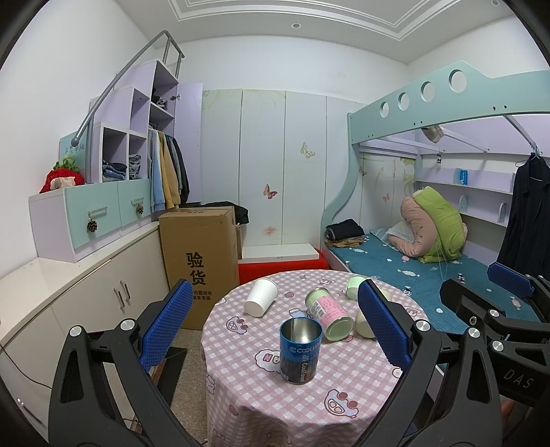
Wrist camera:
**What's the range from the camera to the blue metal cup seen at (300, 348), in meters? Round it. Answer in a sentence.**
Looking through the camera, the blue metal cup seen at (300, 348) is about 0.26 m away.

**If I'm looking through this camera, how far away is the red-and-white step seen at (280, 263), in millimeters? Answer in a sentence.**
From where the picture was taken, the red-and-white step seen at (280, 263) is about 1602 mm away.

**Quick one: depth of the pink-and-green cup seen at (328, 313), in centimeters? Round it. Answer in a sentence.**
The z-distance from the camera to the pink-and-green cup seen at (328, 313) is 40 cm.

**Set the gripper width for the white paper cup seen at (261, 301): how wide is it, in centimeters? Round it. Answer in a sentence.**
From the image, the width of the white paper cup seen at (261, 301) is estimated at 6 cm.

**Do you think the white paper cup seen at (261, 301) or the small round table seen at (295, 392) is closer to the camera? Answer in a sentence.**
The nearer to the camera, of the white paper cup seen at (261, 301) and the small round table seen at (295, 392), is the small round table.

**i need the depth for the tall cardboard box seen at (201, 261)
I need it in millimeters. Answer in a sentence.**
The distance from the camera to the tall cardboard box seen at (201, 261) is 1201 mm.

